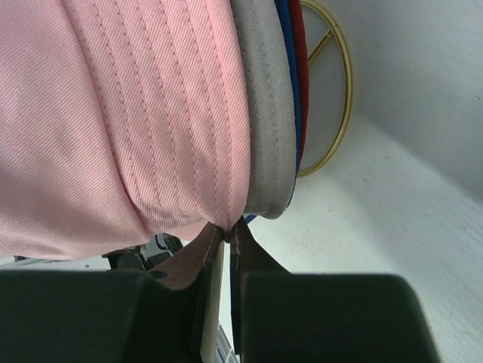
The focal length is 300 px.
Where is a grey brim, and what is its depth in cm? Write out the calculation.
Location: (264, 113)
Edges: (249, 109), (294, 106)
Span in the image = √((294 - 249)² + (109 - 106)²) = 45 px
Actual span ≈ 1.7 cm
Distance from the camera = focal length × actual span / span in the image = 300 × 1.7 / 45 = 11.3 cm
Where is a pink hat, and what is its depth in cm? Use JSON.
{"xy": [114, 113], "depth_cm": 10.5}
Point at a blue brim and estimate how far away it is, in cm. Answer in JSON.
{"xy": [292, 60], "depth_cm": 11.2}
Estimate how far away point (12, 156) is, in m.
0.102
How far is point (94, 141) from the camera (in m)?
0.106
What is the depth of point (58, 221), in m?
0.118
